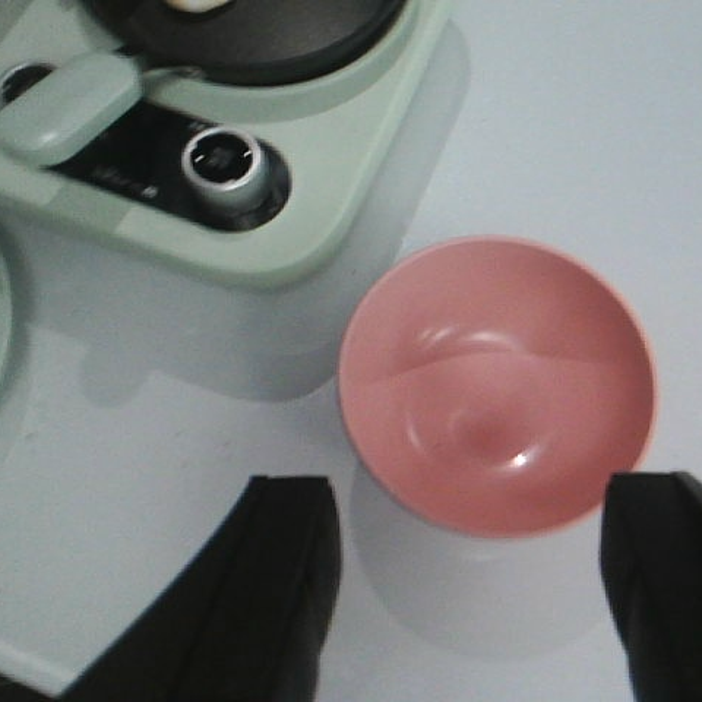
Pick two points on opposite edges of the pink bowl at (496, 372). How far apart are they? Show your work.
True size ≈ 13.1 cm
Opposite edges: (390, 491), (600, 281)
Size in the image = √((600 - 390)² + (491 - 281)²) = 297 px
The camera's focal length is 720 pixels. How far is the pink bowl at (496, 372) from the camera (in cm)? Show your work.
Distance = focal length · true size / size in the image = 720 · 13.1 / 297 = 31.8 cm
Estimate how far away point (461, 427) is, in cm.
33.4
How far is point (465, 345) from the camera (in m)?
0.336
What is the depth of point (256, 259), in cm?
30.9
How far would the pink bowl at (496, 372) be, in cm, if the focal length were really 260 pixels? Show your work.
Distance = focal length · true size / size in the image = 260 · 13.1 / 297 = 11.5 cm
